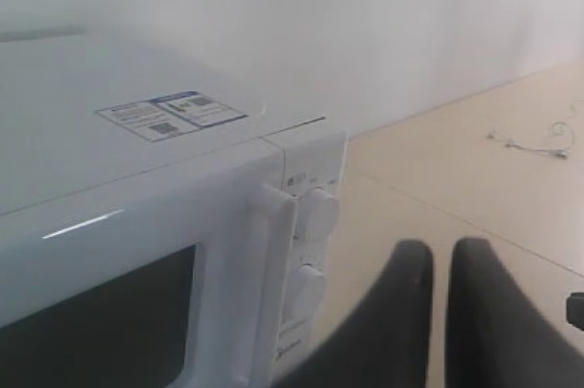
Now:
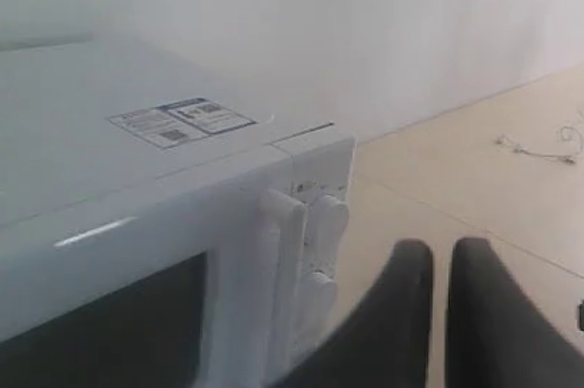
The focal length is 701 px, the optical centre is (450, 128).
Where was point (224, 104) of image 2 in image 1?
[216, 98]
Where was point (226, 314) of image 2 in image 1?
[215, 307]
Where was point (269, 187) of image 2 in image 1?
[258, 181]
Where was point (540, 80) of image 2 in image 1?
[533, 75]
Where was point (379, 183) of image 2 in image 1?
[370, 177]
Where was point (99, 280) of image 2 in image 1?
[87, 272]
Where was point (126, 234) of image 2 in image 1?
[114, 227]
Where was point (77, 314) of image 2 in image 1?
[65, 306]
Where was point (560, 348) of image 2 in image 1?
on the gripper
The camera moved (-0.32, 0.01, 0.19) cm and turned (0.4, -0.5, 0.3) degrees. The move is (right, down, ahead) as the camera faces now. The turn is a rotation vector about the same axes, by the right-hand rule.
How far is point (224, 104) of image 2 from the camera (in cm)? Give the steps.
Match in image 1: (216, 98)
Lens distortion: small
With the camera's turn undone = (216, 98) rotated by (-0.4, 0.5, -0.3) degrees = (223, 104)
Disparity in x = 223 - 224 = -1 px, too small to triangulate
Estimated depth ~ 55.6 cm
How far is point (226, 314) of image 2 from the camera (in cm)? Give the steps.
Match in image 1: (215, 307)
Lens distortion: small
With the camera's turn undone = (215, 307) rotated by (-0.4, 0.5, -0.3) degrees = (222, 313)
Disparity in x = 222 - 226 = -4 px, too small to triangulate
Estimated depth ~ 49.4 cm
